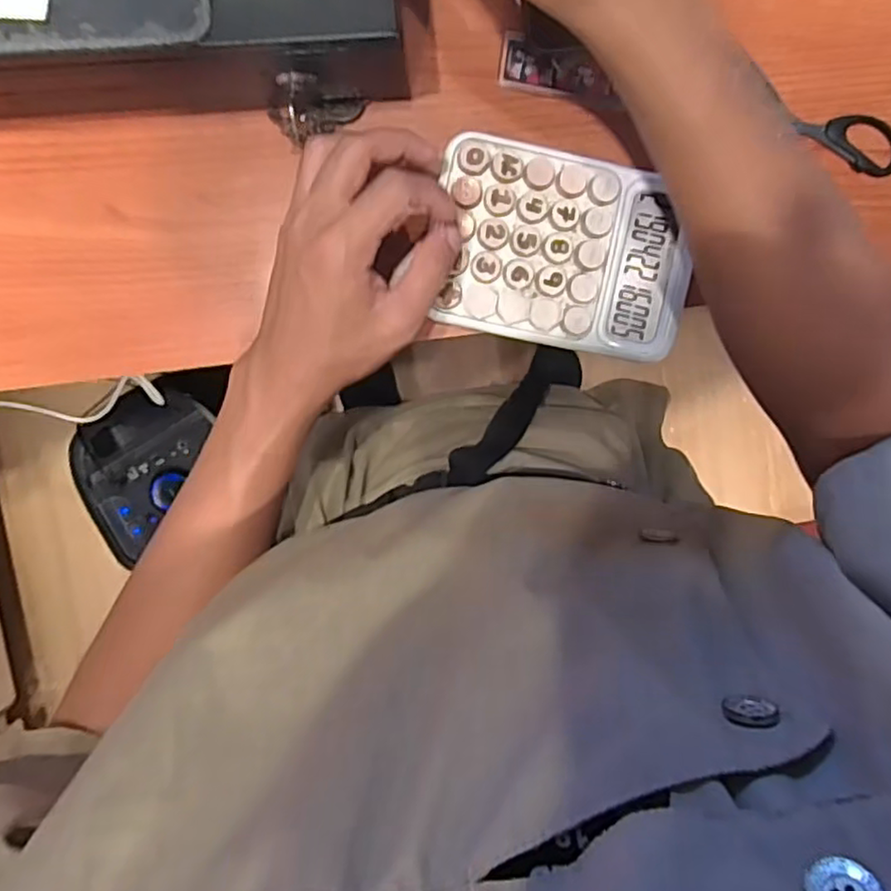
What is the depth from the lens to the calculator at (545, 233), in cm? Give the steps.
Edge pixels: (461, 228), (692, 275)
Physical size parallel to the image plane ~ 13.7 cm
Apparent size = sqrt((692 - 461)**2 + (275 - 228)**2) = 236 px
Focal length ~ 660 px
Depth = focal length * physical size / apparent size = 660 * 13.7 / 236 = 38.3 cm
